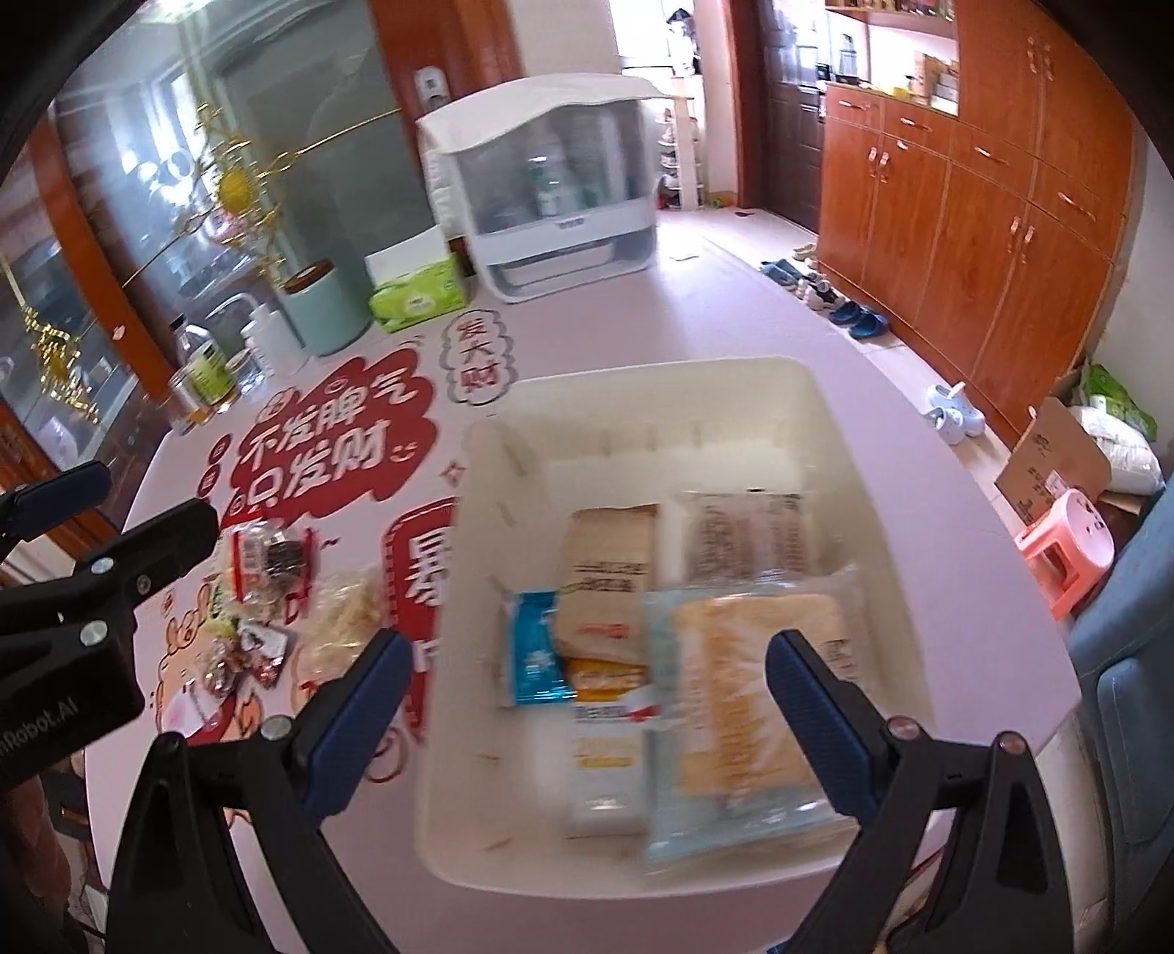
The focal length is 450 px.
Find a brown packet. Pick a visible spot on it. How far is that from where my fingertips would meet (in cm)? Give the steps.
Where the fingertips would meet: at (592, 629), depth ≈ 12.9 cm
Brown packet: at (610, 558), depth ≈ 29.2 cm
Forward = object depth − fingertip depth = 29.2 − 12.9 = 16.3 cm
Right of the fingertips ≈ 1.3 cm
Down from the fingertips ≈ -0.2 cm
Distance = √(forward² + right² + down²) = √(16.3² + 1.3² + (-0.2)²) = 16.4 cm
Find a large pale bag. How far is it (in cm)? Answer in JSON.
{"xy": [742, 698], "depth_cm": 17.7}
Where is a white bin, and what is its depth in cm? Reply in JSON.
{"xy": [661, 390], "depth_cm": 31.7}
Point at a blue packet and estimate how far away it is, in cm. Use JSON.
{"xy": [536, 650], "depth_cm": 26.4}
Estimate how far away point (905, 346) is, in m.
1.471
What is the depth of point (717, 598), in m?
0.230
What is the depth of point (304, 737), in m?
0.061
